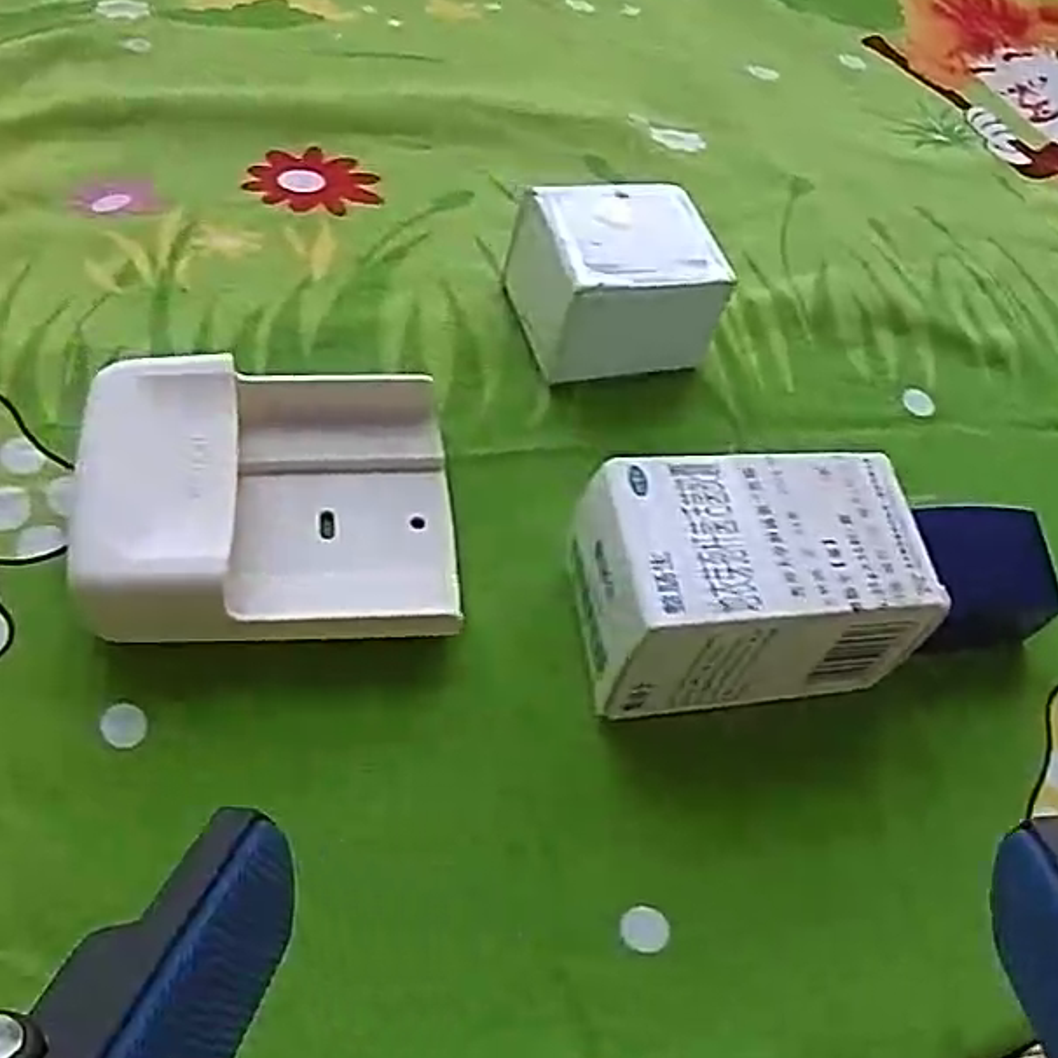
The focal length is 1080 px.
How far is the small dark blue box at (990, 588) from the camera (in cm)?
26.8
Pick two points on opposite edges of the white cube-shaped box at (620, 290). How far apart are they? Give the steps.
Actual size ≈ 5.1 cm
Edges: (609, 183), (629, 377)
Size in pixels = √((629 - 609)² + (377 - 183)²) = 195 px
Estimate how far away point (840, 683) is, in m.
0.242
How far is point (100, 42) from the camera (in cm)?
31.1
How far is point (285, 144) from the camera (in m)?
0.304
